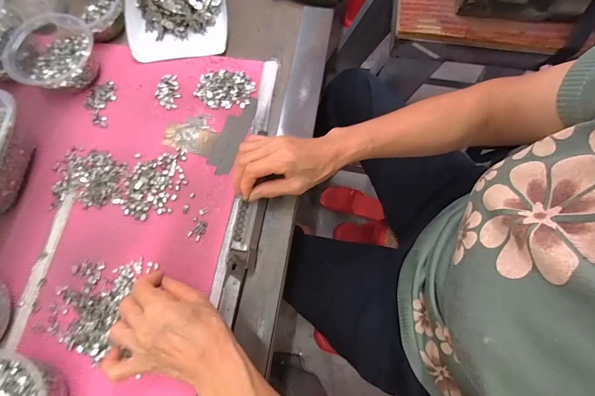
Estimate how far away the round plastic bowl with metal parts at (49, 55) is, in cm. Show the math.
Endpoints: (1, 59), (97, 59)
True span ≈ 14.0 cm
Apparent span = 97 - 1 = 96 px
Focal length ≈ 310 px
Distance from the camera = focal length × true span / apparent span = 310 × 14.0 / 96 = 45.2 cm
